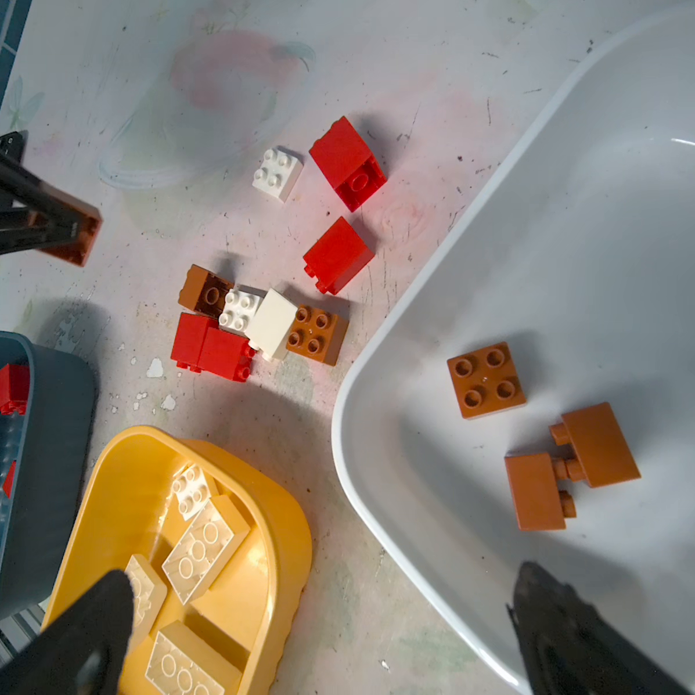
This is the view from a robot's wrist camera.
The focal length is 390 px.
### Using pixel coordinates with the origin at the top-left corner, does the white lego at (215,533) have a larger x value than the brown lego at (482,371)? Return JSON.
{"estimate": "no"}

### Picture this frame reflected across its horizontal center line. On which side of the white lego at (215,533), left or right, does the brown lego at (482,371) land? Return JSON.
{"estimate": "right"}

